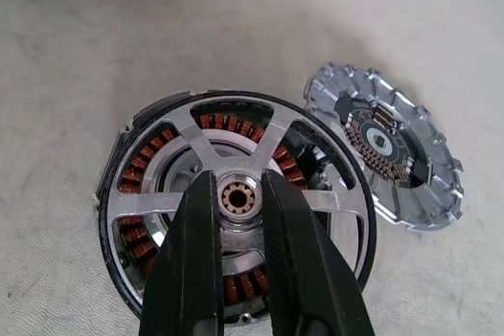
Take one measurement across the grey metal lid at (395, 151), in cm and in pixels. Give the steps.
True span ≈ 8.9 cm
Endpoints: (334, 63), (446, 225)
Span in the image = √((446 − 334)² + (225 − 63)²) = 197 px
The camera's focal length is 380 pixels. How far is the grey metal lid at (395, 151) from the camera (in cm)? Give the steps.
Depth = focal length × true span / span in the image = 380 × 8.9 / 197 = 17.2 cm
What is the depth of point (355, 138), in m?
0.171
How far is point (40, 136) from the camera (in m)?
0.166
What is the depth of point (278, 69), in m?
0.207
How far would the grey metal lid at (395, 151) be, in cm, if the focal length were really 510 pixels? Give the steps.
Depth = focal length × true span / span in the image = 510 × 8.9 / 197 = 23.0 cm
